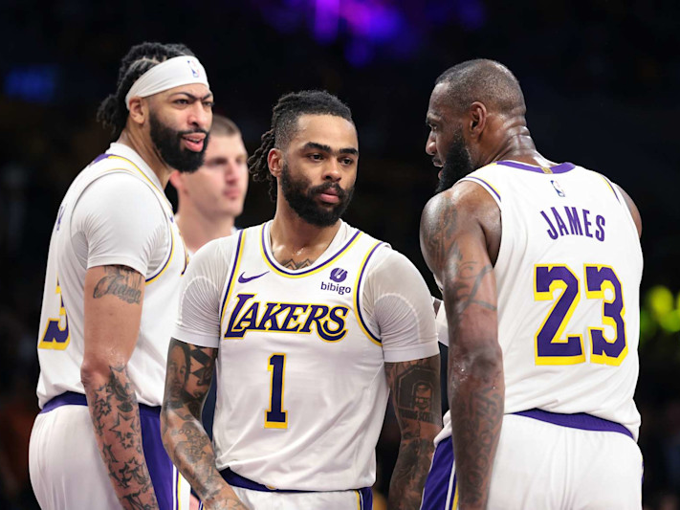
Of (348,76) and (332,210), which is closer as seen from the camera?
(332,210)

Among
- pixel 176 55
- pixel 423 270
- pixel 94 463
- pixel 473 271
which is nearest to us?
pixel 473 271

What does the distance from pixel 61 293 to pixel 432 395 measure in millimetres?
1836

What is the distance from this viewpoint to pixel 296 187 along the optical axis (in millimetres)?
7316

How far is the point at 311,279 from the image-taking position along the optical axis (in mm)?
7054

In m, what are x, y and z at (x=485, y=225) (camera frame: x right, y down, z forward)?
(0.49, -0.10, 6.37)

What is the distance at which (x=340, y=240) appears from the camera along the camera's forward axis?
7.32 meters

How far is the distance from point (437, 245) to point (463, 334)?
1.34 feet

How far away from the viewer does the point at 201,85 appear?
909cm

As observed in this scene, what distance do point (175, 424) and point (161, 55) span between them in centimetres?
255

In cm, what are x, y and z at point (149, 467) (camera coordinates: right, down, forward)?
(-77, 86, 766)

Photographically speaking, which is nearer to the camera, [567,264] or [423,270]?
[567,264]

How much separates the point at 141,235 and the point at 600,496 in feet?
7.82

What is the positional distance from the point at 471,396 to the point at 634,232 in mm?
1164

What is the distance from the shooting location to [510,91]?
7.15 metres

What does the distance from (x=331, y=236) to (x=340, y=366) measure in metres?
0.72

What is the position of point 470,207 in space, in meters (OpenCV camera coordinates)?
(0.44, -0.16, 6.38)

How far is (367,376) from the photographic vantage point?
272 inches

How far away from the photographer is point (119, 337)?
737 cm

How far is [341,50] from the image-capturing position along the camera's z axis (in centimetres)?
3083

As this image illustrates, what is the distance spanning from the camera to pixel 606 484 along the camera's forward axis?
20.0 ft

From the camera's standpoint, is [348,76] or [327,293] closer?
[327,293]

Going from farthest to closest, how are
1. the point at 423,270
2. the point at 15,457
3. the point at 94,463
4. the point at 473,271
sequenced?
1. the point at 423,270
2. the point at 15,457
3. the point at 94,463
4. the point at 473,271
